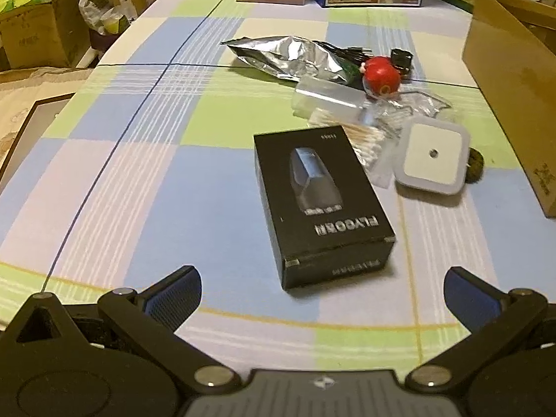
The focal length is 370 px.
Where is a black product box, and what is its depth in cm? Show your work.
Pixel: (326, 217)
Edge pixels: (266, 213), (373, 190)
Apparent size = √((373 − 266)² + (213 − 190)²) = 109 px
Physical size ≈ 8.0 cm
Distance from the camera = focal length × physical size / apparent size = 370 × 8.0 / 109 = 27.2 cm
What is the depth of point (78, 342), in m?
0.061
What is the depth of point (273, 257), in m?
0.276
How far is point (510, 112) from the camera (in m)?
0.403
